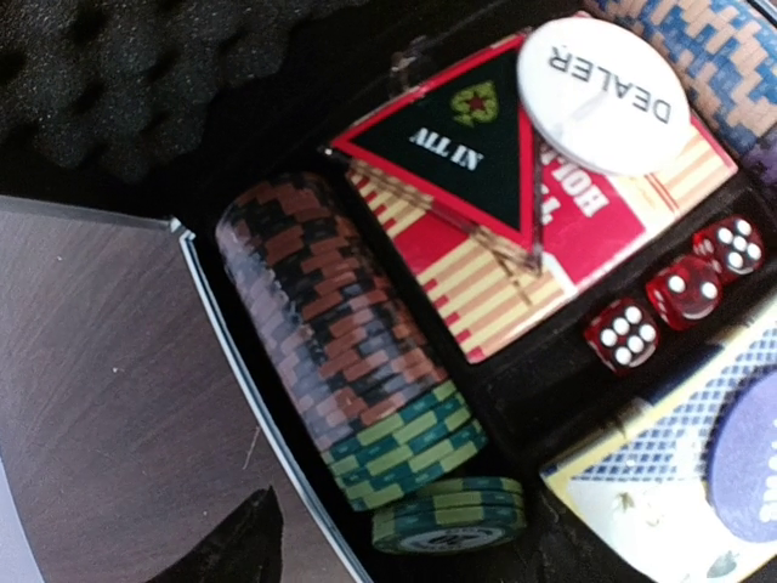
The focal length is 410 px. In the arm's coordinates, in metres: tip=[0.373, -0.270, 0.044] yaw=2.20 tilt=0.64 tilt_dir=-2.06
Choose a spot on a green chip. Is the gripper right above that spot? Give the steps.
Green chip: pixel (425, 403)
Going straight down, the gripper lands at: (403, 515)
Offset right in the image ≈ 0.008 m
Offset up in the image ≈ 0.030 m
Image right, in the arm's axes = (cos(yaw), sin(yaw)) = (cos(2.20), sin(2.20)) = (-0.589, 0.808)
Image up, in the arm's axes = (-sin(yaw), cos(yaw)) = (-0.808, -0.589)
Move = offset right × image right + offset up × image up = 0.008 × (-0.589, 0.808) + 0.030 × (-0.808, -0.589) = (-0.029, -0.011) m
Target = tip + move = (0.373, -0.270) + (-0.029, -0.011) = (0.344, -0.281) m
Distance to move = √((-0.029)² + (-0.011)²) = 0.031 m
Lined up (within 0.02 m)? 0.031 ≥ 0.02, so no
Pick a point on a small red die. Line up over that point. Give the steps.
Small red die: pixel (622, 334)
Going straight down, the gripper lands at: (403, 515)
Offset right in the image ≈ 0.055 m
Offset up in the image ≈ 0.044 m
Image right, in the arm's axes = (cos(yaw), sin(yaw)) = (cos(2.20), sin(2.20)) = (-0.589, 0.808)
Image up, in the arm's axes = (-sin(yaw), cos(yaw)) = (-0.808, -0.589)
Move = offset right × image right + offset up × image up = 0.055 × (-0.589, 0.808) + 0.044 × (-0.808, -0.589) = (-0.068, 0.019) m
Target = tip + move = (0.373, -0.270) + (-0.068, 0.019) = (0.305, -0.251) m
Distance to move = √((-0.068)² + 0.019²) = 0.071 m
Lined up before moving (within 0.02 m)? 0.071 ≥ 0.02, so no
